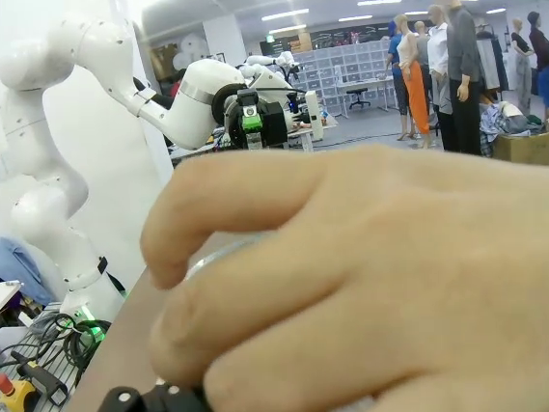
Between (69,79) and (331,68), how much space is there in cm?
440.1

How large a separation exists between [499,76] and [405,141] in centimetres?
148.5

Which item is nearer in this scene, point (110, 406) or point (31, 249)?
point (110, 406)

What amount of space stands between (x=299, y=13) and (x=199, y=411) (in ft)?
18.469

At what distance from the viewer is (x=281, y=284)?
0.236 ft

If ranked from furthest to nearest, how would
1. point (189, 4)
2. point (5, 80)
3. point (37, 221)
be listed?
point (189, 4), point (37, 221), point (5, 80)

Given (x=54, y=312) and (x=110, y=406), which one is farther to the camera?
(x=54, y=312)

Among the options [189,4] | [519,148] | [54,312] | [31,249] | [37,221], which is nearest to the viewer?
[37,221]

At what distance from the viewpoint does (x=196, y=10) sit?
4.330 metres

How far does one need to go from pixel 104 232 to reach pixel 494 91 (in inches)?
164.04

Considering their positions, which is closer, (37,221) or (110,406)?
(110,406)

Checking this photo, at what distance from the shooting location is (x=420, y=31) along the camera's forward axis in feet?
12.666

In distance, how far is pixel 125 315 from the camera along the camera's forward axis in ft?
2.024

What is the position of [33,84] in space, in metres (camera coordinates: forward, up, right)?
(0.570, 0.255, -0.490)

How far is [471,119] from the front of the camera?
8.899ft

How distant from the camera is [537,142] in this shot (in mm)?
2536

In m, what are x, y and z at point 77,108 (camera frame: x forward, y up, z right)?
(1.631, 0.531, -1.047)

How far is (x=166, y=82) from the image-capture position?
205.85 inches

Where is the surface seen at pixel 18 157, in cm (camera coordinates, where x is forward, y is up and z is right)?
(62.7, 11.3, -56.1)

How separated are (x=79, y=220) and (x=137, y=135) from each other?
664mm

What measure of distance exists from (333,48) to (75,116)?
4.419 metres

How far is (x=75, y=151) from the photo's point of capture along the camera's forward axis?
67.84 inches

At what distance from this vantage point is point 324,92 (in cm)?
537.8
